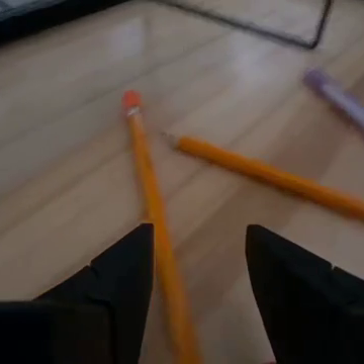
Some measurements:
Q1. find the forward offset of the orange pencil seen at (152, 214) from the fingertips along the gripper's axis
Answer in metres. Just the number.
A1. 0.032

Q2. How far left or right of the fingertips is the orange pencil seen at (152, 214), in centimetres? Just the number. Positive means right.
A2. -1.9

